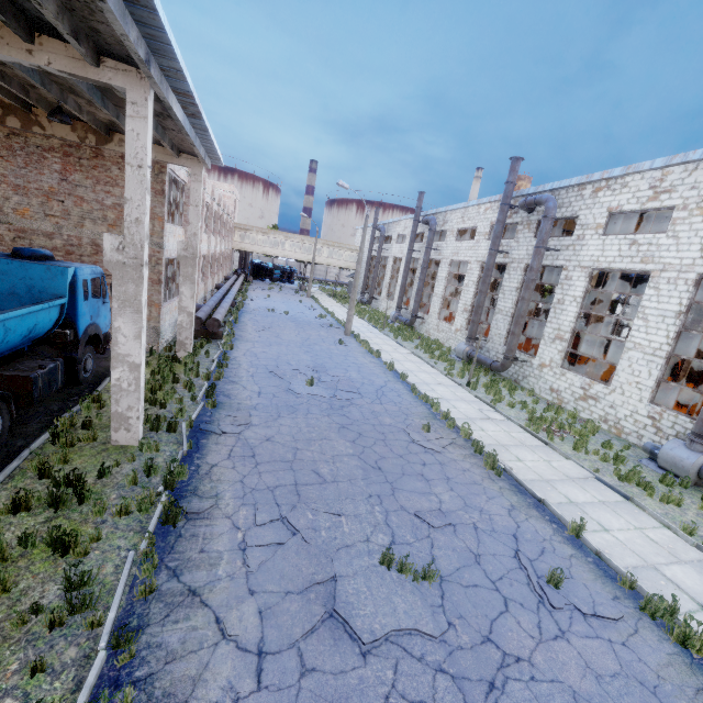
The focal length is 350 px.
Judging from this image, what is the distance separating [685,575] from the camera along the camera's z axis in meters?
7.40

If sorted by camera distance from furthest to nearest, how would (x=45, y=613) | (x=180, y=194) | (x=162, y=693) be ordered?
(x=180, y=194) > (x=45, y=613) > (x=162, y=693)

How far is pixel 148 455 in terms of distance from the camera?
8289 millimetres

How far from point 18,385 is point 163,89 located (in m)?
7.15

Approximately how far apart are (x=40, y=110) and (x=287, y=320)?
18109 millimetres

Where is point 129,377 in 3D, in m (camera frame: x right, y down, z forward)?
(-5.13, 0.60, 8.11)

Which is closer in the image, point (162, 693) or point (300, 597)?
point (162, 693)

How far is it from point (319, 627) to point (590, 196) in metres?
21.1

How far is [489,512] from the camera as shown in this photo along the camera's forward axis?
838cm

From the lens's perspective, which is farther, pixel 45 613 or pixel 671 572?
pixel 671 572

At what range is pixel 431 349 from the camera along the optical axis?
24922mm

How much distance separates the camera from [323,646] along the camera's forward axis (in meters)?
4.84

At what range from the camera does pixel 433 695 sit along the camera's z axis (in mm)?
4488

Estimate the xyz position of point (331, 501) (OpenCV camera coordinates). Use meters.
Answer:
(-0.45, 3.30, 7.74)

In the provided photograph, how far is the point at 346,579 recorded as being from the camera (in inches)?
231

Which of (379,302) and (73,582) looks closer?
(73,582)

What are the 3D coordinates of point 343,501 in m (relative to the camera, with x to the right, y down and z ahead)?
(-0.18, 3.35, 7.86)

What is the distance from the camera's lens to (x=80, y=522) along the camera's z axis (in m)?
6.14

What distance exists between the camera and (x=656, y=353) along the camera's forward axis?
1398 centimetres

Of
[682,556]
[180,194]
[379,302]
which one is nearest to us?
[682,556]

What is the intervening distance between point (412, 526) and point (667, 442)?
35.2 feet

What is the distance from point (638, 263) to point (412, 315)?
18960 millimetres

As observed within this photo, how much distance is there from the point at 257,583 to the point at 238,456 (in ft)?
12.1
